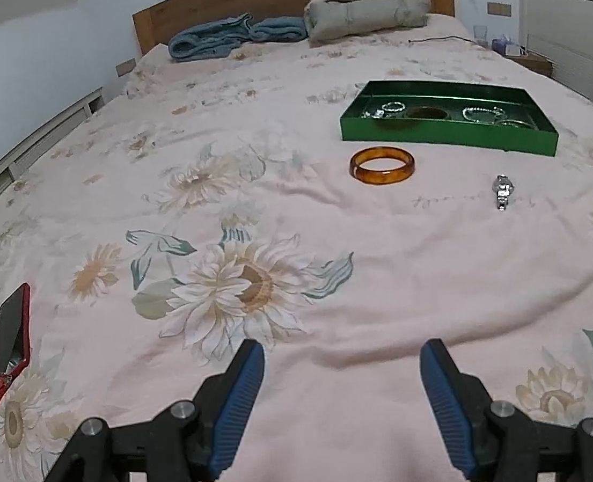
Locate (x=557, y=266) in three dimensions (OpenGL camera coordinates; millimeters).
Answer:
(210, -19, -206)

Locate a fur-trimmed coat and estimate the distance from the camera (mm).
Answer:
(366,11), 1115 mm

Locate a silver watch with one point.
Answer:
[503,192]

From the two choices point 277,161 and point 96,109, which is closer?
point 277,161

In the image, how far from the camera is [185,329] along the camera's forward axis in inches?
9.45

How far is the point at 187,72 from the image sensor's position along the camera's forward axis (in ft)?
4.40

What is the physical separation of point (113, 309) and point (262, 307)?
15.4 centimetres

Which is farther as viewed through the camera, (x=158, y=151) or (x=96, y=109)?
(x=96, y=109)

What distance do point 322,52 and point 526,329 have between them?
120.4 cm

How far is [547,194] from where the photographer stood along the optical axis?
0.898ft

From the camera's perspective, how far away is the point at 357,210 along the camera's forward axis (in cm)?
31.2

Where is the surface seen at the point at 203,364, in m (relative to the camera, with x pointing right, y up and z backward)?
(-0.068, -0.085, -0.216)

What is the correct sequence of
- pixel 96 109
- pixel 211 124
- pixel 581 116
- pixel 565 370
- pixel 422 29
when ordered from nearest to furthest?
pixel 565 370, pixel 581 116, pixel 211 124, pixel 422 29, pixel 96 109

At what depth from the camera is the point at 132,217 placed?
0.40 m

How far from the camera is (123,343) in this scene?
240 mm

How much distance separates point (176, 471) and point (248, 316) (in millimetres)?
186

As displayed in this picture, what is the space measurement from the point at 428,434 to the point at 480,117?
47.6 centimetres

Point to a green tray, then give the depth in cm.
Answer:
[446,136], 38.0 cm

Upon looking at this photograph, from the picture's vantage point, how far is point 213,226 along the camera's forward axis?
0.34m

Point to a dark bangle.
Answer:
(427, 113)

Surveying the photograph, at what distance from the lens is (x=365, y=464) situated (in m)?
0.15

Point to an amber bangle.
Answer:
[382,166]
